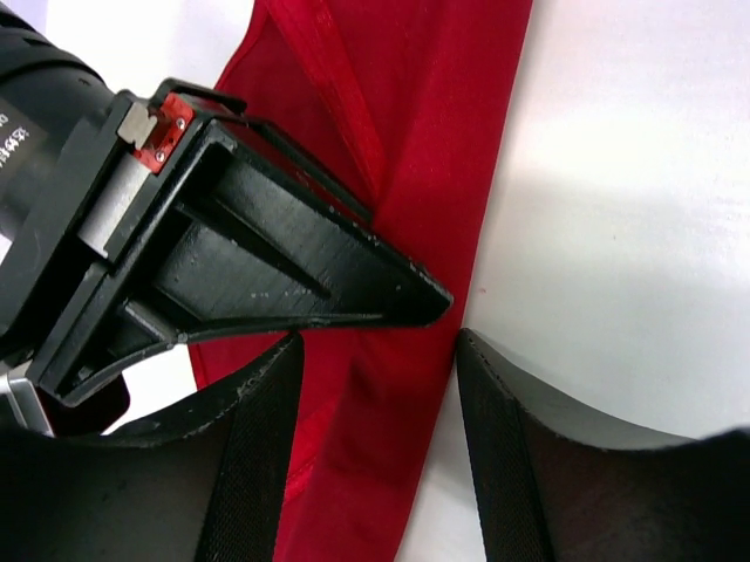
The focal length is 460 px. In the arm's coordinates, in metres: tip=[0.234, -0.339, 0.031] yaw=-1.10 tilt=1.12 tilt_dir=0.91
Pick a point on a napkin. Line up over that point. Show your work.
Napkin: at (434, 117)
Spot straight below the gripper: (387, 339)
Offset right in the picture ≈ 0.022 m
Offset up in the picture ≈ 0.068 m
Picture right, in the arm's axes = (cos(yaw), sin(yaw)) = (cos(-1.10), sin(-1.10)) = (0.454, -0.891)
Picture up, in the arm's axes = (-sin(yaw), cos(yaw)) = (0.891, 0.454)
Move = offset right × picture right + offset up × picture up = 0.022 × (0.454, -0.891) + 0.068 × (0.891, 0.454) = (0.071, 0.011) m
New position = tip + move = (0.234, -0.339) + (0.071, 0.011) = (0.305, -0.328) m
Distance to move = √(0.071² + 0.011²) = 0.072 m
Lined up before the move (within 0.02 m)? 0.072 ≥ 0.02, so no
